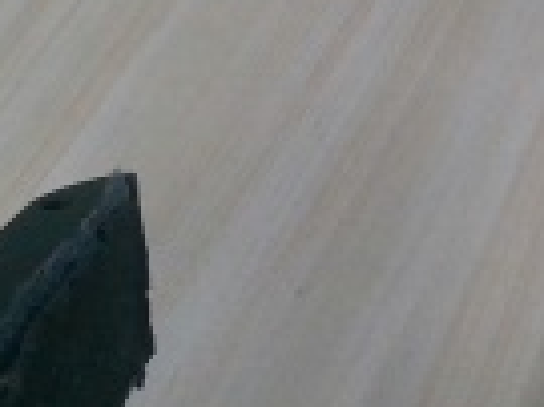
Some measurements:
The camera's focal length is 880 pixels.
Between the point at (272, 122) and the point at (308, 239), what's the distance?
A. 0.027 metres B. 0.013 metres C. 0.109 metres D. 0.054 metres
A. 0.027 metres
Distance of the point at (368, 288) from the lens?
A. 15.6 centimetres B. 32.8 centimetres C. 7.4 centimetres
A. 15.6 centimetres
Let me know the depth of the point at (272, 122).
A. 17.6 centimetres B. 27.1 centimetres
A. 17.6 centimetres
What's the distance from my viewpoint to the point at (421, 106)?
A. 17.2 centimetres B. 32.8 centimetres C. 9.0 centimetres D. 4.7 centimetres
A. 17.2 centimetres
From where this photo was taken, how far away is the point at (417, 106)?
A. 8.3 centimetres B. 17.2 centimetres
B. 17.2 centimetres
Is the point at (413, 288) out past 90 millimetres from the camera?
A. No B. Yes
B. Yes
